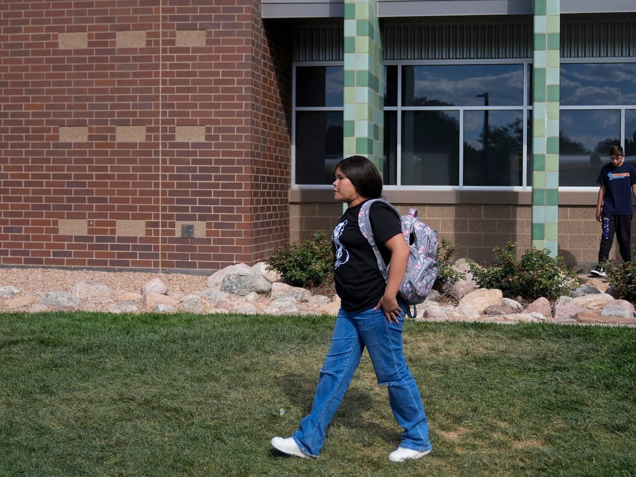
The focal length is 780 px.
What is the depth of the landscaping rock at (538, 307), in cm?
866.4
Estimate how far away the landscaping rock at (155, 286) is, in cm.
1004.7
